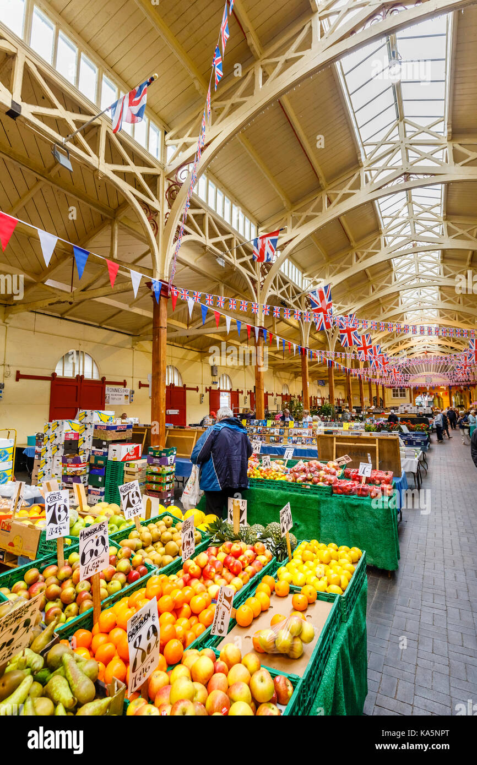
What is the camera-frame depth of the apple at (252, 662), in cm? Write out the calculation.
Edge pixels: (246, 654), (258, 670)
Physical size parallel to the image plane ≈ 7.9 cm
Apparent size = sqrt((258 - 246)^2 + (670 - 654)^2) = 20 px
Focal length ≈ 330 px
Distance = focal length * physical size / apparent size = 330 * 7.9 / 20 = 130.3 cm
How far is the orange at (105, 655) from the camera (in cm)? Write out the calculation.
Edge pixels: (113, 644), (97, 661)
Physical size parallel to the image plane ≈ 10.1 cm
Apparent size = sqrt((113 - 97)^2 + (661 - 644)^2) = 23 px
Distance = focal length * physical size / apparent size = 330 * 10.1 / 23 = 144.9 cm
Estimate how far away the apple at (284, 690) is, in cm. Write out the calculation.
Edge pixels: (282, 675), (286, 705)
Physical size parallel to the image plane ≈ 10.9 cm
Apparent size = sqrt((286 - 282)^2 + (705 - 675)^2) = 30 px
Distance = focal length * physical size / apparent size = 330 * 10.9 / 30 = 119.9 cm
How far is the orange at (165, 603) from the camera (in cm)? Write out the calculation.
Edge pixels: (163, 594), (163, 612)
Physical size parallel to the image plane ≈ 9.2 cm
Apparent size = 612 - 594 = 18 px
Distance = focal length * physical size / apparent size = 330 * 9.2 / 18 = 168.7 cm
